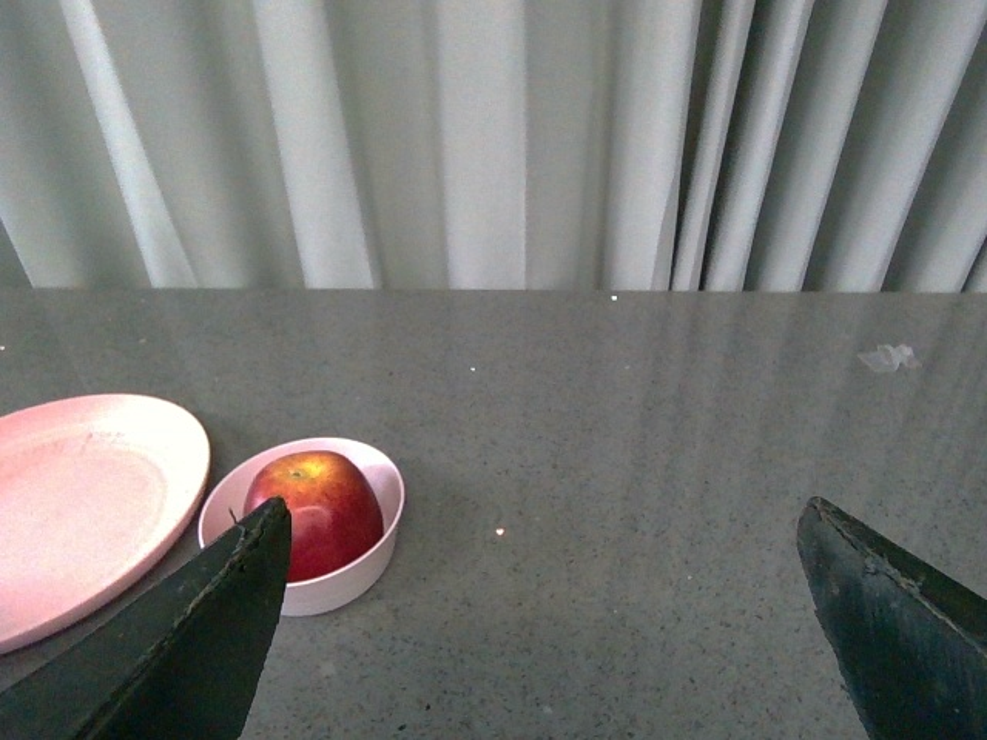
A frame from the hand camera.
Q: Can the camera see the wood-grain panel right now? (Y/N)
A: N
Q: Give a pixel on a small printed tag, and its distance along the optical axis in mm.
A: No small printed tag in view
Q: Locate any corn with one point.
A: Corn not visible
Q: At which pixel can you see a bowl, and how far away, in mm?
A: 350,572, 336mm
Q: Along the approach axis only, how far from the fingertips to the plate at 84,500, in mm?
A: 252mm
